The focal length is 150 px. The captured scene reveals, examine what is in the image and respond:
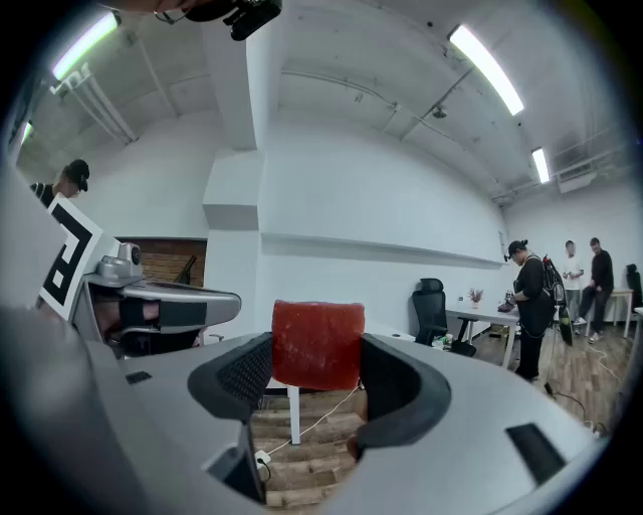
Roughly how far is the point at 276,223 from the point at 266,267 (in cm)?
37.1

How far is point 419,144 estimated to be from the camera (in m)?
1.728

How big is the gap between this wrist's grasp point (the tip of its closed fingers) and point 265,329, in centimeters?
127.2

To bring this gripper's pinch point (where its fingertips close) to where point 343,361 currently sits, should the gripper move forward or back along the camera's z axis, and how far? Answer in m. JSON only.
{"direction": "back", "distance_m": 0.021}

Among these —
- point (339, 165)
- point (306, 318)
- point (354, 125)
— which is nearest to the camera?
point (306, 318)

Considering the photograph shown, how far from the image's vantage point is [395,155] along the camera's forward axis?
5.148ft

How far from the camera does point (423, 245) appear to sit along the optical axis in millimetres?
1458

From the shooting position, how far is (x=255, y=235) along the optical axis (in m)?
1.061

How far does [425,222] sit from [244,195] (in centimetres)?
181.8

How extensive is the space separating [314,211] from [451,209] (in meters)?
1.993

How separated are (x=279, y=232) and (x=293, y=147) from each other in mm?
887

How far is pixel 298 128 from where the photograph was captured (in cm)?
131.2

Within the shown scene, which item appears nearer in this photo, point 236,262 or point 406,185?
point 236,262

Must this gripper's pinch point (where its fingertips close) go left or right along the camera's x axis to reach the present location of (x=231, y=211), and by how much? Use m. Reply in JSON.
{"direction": "left", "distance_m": 0.610}

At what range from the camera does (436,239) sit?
1.529 meters

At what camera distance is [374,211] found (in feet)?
4.461

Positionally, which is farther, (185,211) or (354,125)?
(354,125)

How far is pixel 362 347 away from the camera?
0.086m

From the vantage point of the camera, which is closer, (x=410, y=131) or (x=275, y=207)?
(x=275, y=207)

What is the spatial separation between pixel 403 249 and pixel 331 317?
1747 mm

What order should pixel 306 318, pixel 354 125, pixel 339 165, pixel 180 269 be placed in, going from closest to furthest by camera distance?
1. pixel 306 318
2. pixel 180 269
3. pixel 339 165
4. pixel 354 125

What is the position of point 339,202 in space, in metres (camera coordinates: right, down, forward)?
(0.164, -0.491, 1.285)

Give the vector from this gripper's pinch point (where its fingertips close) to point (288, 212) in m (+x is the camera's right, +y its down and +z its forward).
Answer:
(-0.245, -0.418, 1.064)

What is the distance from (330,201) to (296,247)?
1.624 feet

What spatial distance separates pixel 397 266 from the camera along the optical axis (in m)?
1.527

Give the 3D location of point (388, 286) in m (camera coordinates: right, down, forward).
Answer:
(0.699, 0.286, 1.473)

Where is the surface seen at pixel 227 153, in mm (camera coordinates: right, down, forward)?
(-724, -820, 937)
